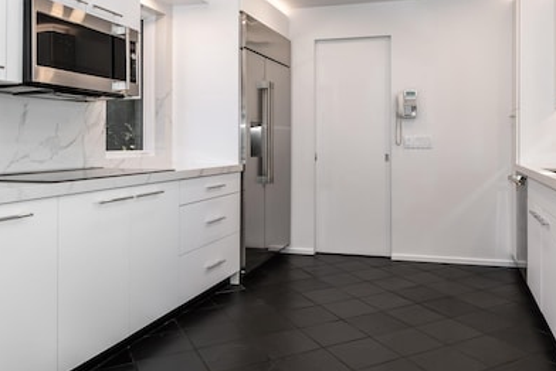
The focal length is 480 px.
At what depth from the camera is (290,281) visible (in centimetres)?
390

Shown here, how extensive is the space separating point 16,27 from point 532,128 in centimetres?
351

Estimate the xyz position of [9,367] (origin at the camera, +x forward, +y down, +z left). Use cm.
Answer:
(196, 66, 98)

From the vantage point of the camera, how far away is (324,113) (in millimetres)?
4736

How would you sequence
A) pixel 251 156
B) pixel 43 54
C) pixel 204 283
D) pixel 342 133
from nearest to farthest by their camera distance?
pixel 43 54 < pixel 204 283 < pixel 251 156 < pixel 342 133

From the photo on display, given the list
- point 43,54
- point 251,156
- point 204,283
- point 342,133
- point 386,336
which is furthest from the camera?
point 342,133

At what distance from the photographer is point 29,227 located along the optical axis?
199 centimetres

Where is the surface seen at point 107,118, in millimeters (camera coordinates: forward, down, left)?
(3439, -476, 1170)

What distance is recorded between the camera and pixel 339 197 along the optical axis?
4.75m

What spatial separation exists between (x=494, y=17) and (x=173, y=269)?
3428 mm

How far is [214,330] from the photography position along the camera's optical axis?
2.91m

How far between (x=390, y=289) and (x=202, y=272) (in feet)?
4.57

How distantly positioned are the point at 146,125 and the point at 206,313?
5.15ft

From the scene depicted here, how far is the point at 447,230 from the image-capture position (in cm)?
436

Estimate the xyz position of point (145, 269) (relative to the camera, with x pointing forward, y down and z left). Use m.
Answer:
(2.72, 0.44, 0.70)

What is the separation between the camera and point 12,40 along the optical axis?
2213 mm

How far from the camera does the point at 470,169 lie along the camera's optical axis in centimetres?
425

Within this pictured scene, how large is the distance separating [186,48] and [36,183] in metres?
2.10

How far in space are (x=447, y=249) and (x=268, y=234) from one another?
165 cm

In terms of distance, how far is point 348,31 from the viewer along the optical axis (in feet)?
14.9

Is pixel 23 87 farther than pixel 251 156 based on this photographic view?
No

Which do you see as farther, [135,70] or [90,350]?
[135,70]

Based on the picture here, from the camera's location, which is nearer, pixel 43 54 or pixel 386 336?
pixel 43 54
